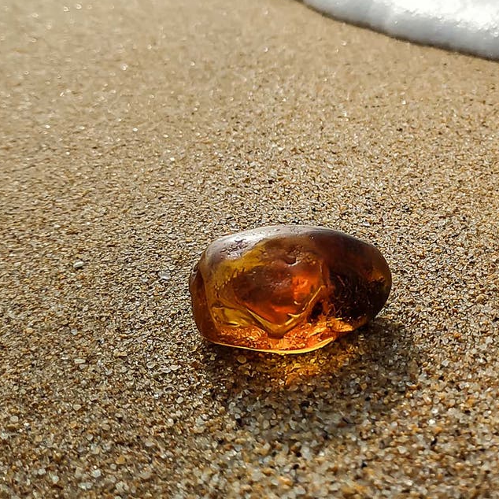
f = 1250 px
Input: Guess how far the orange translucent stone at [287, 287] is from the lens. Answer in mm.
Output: 233
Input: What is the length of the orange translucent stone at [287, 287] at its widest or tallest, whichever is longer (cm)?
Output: 3.8
